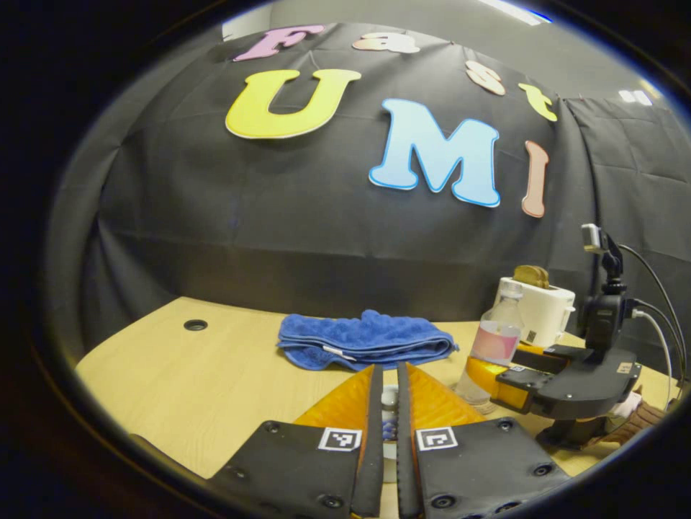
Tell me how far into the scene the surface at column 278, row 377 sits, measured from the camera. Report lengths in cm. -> About 32.0 cm
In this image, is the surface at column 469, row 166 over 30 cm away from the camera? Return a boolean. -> True
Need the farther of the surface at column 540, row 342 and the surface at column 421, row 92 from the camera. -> The surface at column 421, row 92
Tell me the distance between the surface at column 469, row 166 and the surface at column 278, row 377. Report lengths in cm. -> About 69.3 cm
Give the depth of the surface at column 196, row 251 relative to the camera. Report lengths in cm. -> About 51.6 cm
